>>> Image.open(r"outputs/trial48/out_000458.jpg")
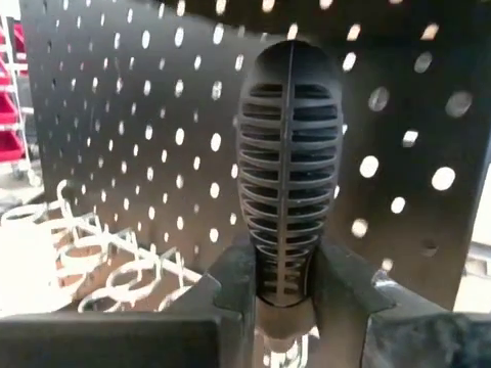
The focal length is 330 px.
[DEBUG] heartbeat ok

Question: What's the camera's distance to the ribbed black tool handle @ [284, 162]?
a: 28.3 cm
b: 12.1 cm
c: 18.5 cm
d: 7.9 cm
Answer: d

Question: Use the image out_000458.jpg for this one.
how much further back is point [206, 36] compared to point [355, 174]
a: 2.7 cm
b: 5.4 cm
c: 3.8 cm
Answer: a

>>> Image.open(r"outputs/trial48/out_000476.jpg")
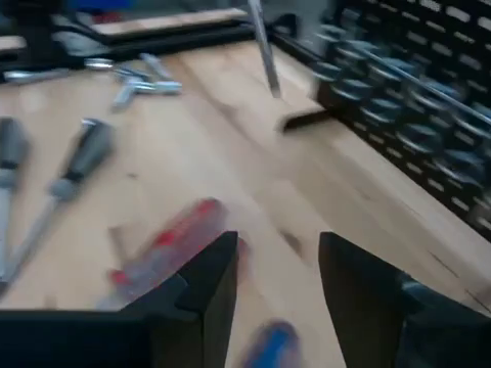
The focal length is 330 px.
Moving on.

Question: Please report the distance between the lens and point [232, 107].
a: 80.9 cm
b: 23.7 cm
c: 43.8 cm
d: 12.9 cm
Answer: c

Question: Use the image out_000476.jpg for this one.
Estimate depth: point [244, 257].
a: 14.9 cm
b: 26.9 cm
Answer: b

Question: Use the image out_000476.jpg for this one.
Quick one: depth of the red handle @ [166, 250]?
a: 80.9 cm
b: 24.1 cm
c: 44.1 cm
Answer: b

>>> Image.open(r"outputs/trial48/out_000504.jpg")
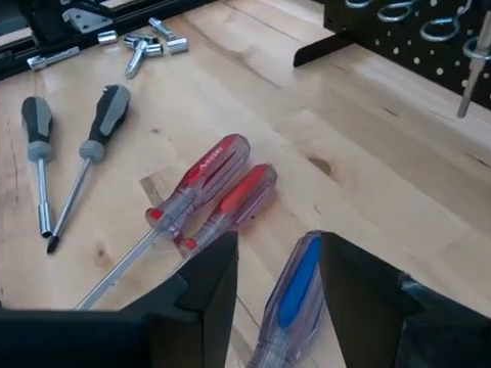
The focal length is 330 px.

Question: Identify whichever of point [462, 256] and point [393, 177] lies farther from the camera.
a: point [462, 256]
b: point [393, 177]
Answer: b

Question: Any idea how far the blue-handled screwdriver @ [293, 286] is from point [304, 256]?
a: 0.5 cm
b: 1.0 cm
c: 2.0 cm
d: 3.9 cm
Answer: c

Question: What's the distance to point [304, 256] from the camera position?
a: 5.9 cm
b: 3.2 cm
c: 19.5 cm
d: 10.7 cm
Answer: c

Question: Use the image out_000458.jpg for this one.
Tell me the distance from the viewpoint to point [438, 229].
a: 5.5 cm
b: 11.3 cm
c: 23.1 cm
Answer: b

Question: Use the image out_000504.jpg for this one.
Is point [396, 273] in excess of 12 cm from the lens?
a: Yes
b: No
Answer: b

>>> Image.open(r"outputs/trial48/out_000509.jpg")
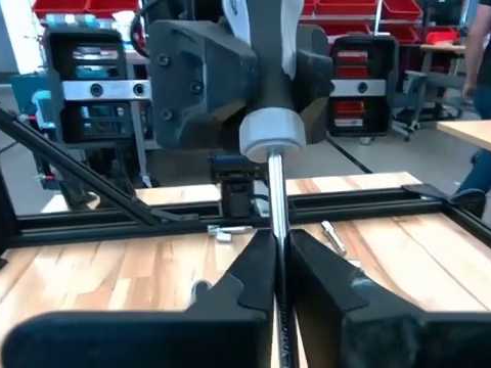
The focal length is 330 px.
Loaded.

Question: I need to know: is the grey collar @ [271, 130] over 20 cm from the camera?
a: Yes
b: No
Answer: b

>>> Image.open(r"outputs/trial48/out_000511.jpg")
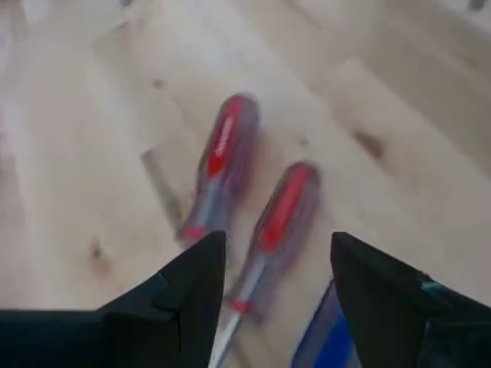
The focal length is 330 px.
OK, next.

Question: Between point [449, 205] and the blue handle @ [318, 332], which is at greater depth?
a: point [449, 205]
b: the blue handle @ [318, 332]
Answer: a

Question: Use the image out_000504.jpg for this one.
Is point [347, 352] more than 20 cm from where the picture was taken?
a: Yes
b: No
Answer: b

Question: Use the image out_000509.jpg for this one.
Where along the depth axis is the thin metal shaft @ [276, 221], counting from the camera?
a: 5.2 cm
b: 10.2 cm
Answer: b

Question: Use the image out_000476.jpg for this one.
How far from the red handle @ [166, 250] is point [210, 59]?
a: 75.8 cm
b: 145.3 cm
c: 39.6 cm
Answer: c

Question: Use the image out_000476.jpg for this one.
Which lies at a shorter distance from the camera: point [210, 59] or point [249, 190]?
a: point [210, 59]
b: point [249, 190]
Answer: b

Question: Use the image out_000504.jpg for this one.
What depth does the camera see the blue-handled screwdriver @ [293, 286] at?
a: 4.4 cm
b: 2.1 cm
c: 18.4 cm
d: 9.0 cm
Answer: c

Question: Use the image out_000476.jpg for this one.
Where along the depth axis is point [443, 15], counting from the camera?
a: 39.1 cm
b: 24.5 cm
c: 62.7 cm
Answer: b

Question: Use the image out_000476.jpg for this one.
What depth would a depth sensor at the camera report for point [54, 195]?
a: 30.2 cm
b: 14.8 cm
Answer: a

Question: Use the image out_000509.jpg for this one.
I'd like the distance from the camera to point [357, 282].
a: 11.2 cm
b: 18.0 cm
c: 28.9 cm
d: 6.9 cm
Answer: d

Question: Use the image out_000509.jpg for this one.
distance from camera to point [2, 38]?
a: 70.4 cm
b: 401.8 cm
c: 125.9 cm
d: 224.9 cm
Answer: b

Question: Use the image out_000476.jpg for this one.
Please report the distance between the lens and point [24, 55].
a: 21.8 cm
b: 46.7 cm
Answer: b

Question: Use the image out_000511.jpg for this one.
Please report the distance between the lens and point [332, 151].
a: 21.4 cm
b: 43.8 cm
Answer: a

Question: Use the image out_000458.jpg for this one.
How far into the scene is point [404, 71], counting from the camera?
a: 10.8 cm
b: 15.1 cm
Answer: a

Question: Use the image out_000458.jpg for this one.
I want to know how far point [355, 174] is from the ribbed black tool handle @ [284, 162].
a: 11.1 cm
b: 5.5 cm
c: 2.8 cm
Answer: b

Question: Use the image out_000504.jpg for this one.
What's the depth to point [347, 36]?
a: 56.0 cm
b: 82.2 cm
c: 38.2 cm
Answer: c

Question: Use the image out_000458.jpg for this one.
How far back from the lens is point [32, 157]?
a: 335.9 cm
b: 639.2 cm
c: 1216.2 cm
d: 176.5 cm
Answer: a

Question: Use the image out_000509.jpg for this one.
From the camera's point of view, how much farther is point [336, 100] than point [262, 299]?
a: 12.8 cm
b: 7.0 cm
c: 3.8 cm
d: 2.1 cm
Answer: a

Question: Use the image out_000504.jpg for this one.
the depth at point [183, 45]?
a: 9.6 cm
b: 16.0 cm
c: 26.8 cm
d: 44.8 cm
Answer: d

